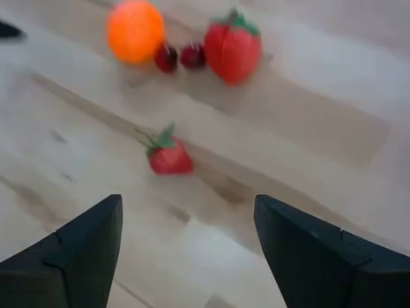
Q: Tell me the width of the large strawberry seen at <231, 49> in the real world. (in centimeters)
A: 4.7cm
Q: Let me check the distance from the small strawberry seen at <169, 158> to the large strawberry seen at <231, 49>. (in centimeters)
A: 9.2cm
